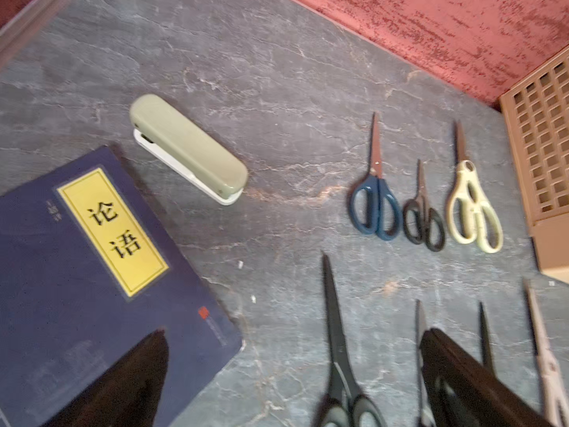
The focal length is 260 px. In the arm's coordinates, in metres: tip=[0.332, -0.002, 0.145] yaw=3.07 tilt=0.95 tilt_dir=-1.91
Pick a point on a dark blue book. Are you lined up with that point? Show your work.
Dark blue book: at (57, 272)
Spot straight below the gripper: (237, 334)
Error right in the picture ≈ -0.122 m
Error up in the picture ≈ 0.036 m
Picture right, in the arm's axes = (cos(yaw), sin(yaw)) = (cos(3.07), sin(3.07)) = (-0.997, 0.072)
Picture up, in the arm's axes = (-sin(yaw), cos(yaw)) = (-0.072, -0.997)
Move = error right * picture right + error up * picture up = -0.122 * (-0.997, 0.072) + 0.036 * (-0.072, -0.997) = (0.119, -0.045) m
Target = tip + move = (0.332, -0.002) + (0.119, -0.045) = (0.451, -0.047) m
Distance to move = sqrt(0.119^2 + (-0.045)^2) = 0.127 m
Lined up (within 0.02 m)? 0.127 >= 0.02, so no
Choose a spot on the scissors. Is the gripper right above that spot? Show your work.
Scissors: at (373, 184)
Spot straight below the gripper: (237, 334)
Error right in the picture ≈ 0.144 m
Error up in the picture ≈ 0.143 m
Picture right, in the arm's axes = (cos(yaw), sin(yaw)) = (cos(3.07), sin(3.07)) = (-0.997, 0.072)
Picture up, in the arm's axes = (-sin(yaw), cos(yaw)) = (-0.072, -0.997)
Move = error right * picture right + error up * picture up = 0.144 * (-0.997, 0.072) + 0.143 * (-0.072, -0.997) = (-0.154, -0.132) m
Target = tip + move = (0.332, -0.002) + (-0.154, -0.132) = (0.178, -0.134) m
Distance to move = sqrt((-0.154)^2 + (-0.132)^2) = 0.203 m
Lined up (within 0.02 m)? 0.203 >= 0.02, so no
